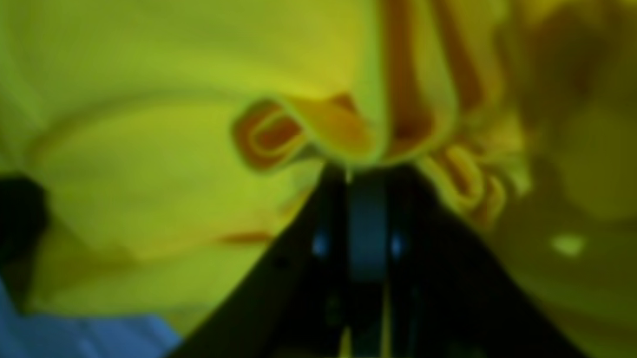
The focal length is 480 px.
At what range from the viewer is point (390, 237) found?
3.61 inches

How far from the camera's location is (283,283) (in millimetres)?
78

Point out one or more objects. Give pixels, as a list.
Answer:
- T-shirt (149,79)

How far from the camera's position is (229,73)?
14.9 cm

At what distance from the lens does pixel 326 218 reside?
0.304 feet

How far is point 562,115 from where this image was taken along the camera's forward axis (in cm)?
11.2

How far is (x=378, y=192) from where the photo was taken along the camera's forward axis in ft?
0.315

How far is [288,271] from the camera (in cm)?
8.0
